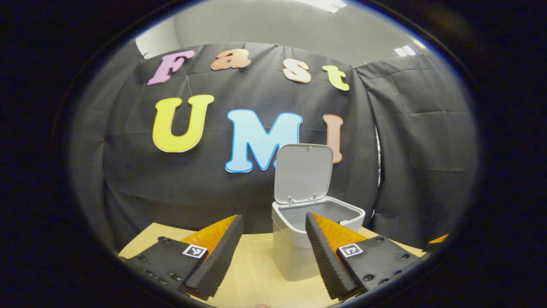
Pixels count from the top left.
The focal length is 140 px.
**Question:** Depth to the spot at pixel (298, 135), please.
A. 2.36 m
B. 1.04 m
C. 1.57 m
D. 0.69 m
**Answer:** D

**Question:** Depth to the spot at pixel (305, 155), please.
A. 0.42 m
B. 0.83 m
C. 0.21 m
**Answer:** A

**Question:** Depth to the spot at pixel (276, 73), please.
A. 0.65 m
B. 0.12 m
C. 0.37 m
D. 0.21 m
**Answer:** A

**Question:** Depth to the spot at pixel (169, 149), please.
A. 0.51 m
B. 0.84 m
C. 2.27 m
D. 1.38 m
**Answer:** A

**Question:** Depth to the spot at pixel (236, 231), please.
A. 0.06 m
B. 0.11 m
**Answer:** B

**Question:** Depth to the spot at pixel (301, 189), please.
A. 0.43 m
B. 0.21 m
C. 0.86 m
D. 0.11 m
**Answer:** A

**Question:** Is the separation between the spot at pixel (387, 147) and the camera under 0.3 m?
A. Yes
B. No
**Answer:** B

